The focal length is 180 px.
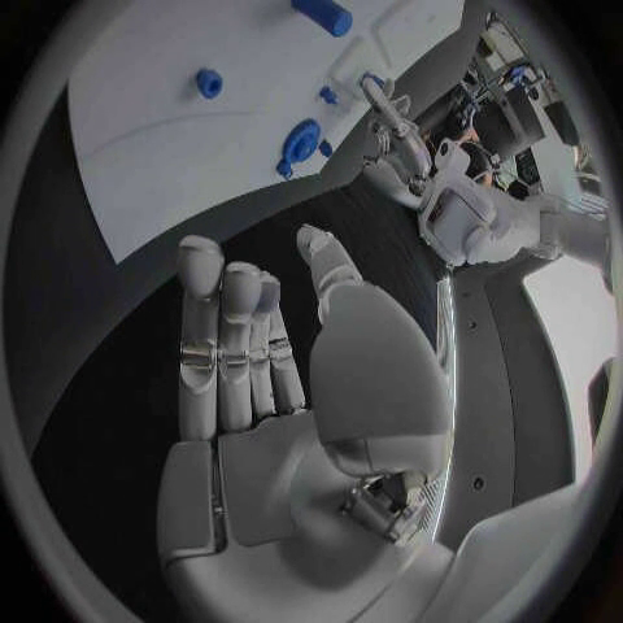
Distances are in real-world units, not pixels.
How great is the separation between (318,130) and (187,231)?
208mm

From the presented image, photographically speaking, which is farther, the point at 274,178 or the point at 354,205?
the point at 354,205

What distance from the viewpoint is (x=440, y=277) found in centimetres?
232.0

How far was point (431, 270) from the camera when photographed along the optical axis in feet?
7.535

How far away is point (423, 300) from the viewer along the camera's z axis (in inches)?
74.79

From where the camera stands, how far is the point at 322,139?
242 mm

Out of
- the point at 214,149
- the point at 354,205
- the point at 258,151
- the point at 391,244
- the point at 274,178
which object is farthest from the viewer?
the point at 391,244

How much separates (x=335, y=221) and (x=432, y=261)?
2099mm

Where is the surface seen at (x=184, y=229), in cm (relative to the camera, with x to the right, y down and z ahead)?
(-15.7, -8.4, 18.3)

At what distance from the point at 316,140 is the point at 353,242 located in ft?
3.535

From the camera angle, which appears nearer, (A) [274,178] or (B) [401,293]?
(A) [274,178]

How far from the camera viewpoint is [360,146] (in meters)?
0.396

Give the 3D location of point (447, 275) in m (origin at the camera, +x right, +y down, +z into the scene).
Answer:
(2.257, -0.455, 2.277)

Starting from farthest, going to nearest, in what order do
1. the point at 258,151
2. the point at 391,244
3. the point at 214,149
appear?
1. the point at 391,244
2. the point at 258,151
3. the point at 214,149

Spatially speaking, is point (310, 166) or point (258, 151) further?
point (310, 166)

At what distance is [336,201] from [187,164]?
4.012 feet

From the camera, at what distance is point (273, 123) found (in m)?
0.146

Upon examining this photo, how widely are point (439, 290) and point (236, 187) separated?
3002 mm

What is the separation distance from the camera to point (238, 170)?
0.172 metres

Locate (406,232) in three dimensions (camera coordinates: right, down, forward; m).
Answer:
(1.233, -0.773, 1.882)

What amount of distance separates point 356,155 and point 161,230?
526mm

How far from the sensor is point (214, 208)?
20.4 centimetres

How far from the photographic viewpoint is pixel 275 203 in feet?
1.155
